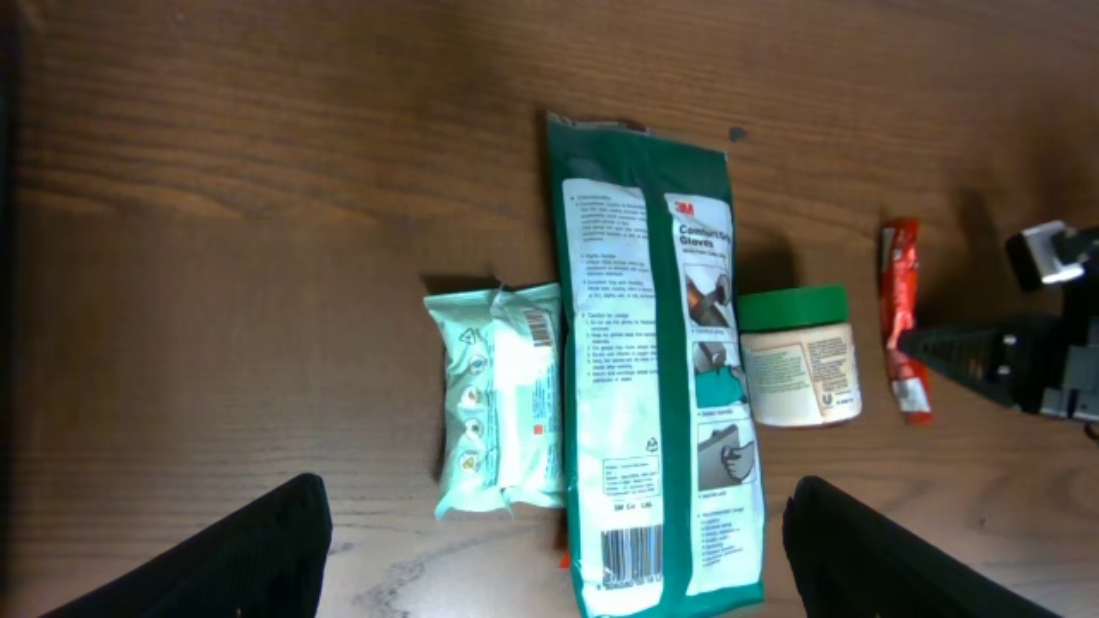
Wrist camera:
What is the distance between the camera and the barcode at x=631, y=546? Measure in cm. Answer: 29.4 centimeters
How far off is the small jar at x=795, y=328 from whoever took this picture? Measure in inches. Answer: 12.8 inches
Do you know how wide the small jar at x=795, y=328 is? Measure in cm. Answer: 6.1 centimeters
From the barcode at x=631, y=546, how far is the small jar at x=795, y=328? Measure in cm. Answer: 15.6 centimeters
